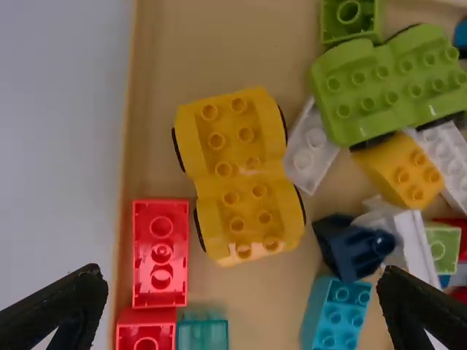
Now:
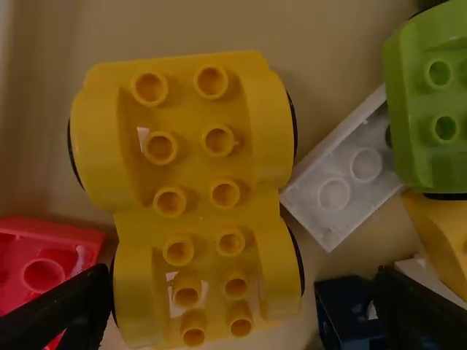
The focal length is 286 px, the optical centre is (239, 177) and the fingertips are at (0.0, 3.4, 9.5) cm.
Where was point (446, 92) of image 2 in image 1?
[340, 93]
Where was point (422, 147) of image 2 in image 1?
[336, 122]
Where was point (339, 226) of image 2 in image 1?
[312, 178]
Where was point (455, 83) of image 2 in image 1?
[344, 88]
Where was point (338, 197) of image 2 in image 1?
[306, 160]
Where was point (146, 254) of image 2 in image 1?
[213, 200]
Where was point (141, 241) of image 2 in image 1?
[209, 194]
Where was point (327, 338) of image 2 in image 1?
[327, 256]
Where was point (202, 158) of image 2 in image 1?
[238, 144]
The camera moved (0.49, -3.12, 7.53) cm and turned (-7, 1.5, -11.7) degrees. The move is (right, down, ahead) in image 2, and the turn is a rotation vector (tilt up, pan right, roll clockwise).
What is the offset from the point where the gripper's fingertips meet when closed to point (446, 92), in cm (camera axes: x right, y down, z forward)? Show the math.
Same point in image 1: (340, 93)
Lens distortion: small
Without the rotation = (340, 93) rotated by (7, -1.5, 11.7) degrees = (354, 77)
Parallax in x = 354 − 446 = -92 px
Pixels from centre = 354 − 239 = 115 px
Depth = (focal length × move right − pixels from centre × move ahead) ÷ parallax = (286 × 0.49 − 115 × 7.53) ÷ (-92) = (140.14 − 865.95) ÷ (-92) = -725.81 ÷ (-92) = 7.9 cm
Right of the camera = (x − centre x) × depth ÷ focal length = (446 − 239) × 7.9 ÷ 286 = 5.7 cm
Down from the camera = (y − centre y) × depth ÷ focal length = (92 − 177) × 7.9 ÷ 286 = -2.3 cm
Offset = (right, down, depth) − fingertips = (5.7, -2.3, 7.9) − (0.0, 3.4, 9.5) = (5.7, -5.7, -1.6) cm
If I closed now, would that point be between the fingertips? no
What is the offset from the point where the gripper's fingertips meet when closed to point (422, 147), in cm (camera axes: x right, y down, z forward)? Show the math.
Same point in image 1: (336, 122)
Lens distortion: small
Without the rotation = (336, 122) rotated by (7, -1.5, 11.7) degrees = (343, 106)
Parallax in x = 343 − 422 = -79 px
Pixels from centre = 343 − 239 = 104 px
Depth = (focal length × move right − pixels from centre × move ahead) ÷ parallax = (286 × 0.49 − 104 × 7.53) ÷ (-79) = (140.14 − 783.12) ÷ (-79) = -642.98 ÷ (-79) = 8.1 cm
Right of the camera = (x − centre x) × depth ÷ focal length = (422 − 239) × 8.1 ÷ 286 = 5.2 cm
Down from the camera = (y − centre y) × depth ÷ focal length = (147 − 177) × 8.1 ÷ 286 = -0.8 cm
Offset = (right, down, depth) − fingertips = (5.2, -0.8, 8.1) − (0.0, 3.4, 9.5) = (5.2, -4.2, -1.4) cm
If I closed now, would that point be between the fingertips? no
